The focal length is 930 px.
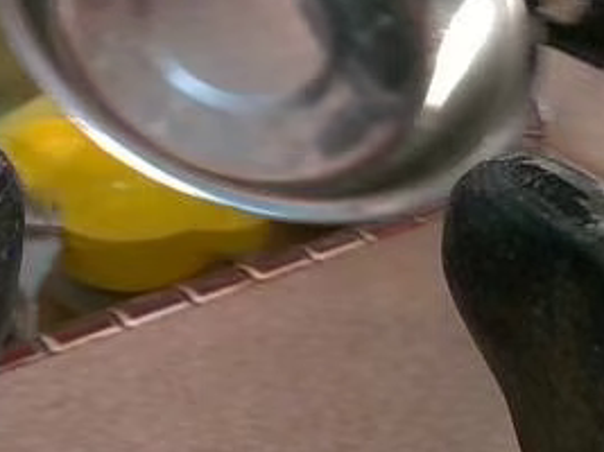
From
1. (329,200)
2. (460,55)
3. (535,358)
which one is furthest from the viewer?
(460,55)

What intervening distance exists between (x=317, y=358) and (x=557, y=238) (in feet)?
0.465

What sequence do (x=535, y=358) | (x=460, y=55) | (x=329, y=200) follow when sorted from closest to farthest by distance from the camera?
(x=535, y=358)
(x=329, y=200)
(x=460, y=55)

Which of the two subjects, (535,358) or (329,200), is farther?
(329,200)

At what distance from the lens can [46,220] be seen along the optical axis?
16.51 inches

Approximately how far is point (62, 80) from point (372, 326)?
98mm

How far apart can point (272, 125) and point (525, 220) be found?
173 millimetres

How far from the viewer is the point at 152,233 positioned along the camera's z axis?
16.49 inches

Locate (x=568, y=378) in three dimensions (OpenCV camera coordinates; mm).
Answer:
(22, 12, 82)

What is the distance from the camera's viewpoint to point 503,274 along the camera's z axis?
0.314 feet

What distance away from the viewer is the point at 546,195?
9.3 centimetres

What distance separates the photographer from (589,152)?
0.329m

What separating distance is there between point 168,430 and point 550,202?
0.417 ft

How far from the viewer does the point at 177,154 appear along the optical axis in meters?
0.240

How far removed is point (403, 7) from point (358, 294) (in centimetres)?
8.8

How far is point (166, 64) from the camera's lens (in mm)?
254

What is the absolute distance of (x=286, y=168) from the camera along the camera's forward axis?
0.254 meters

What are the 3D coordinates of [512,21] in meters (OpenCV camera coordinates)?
(0.058, -0.057, 0.259)

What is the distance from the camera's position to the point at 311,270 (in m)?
0.247

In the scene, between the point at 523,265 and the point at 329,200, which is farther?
the point at 329,200

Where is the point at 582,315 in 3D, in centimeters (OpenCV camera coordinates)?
(2.3, 0.7, 8.1)

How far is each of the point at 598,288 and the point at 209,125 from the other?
183 millimetres
